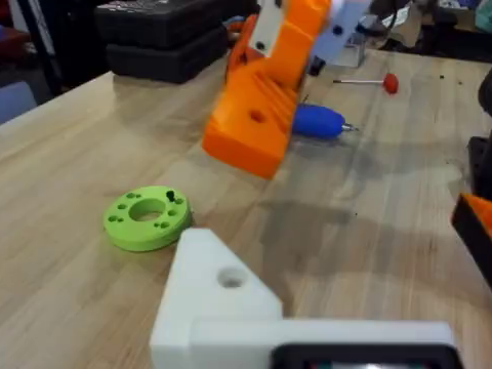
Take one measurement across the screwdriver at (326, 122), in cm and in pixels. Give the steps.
Real size ≈ 4.3 cm
Opposite edges: (323, 138), (329, 109)
Size in the image = √((329 - 323)² + (138 - 109)²) = 30 px
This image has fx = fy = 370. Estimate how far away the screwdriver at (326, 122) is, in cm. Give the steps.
Distance = focal length · real size / size in the image = 370 · 4.3 / 30 = 53.0 cm
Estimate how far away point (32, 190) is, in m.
0.458
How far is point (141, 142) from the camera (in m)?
0.551
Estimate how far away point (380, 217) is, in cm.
42.9
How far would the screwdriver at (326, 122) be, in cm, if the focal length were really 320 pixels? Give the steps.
Distance = focal length · real size / size in the image = 320 · 4.3 / 30 = 45.9 cm
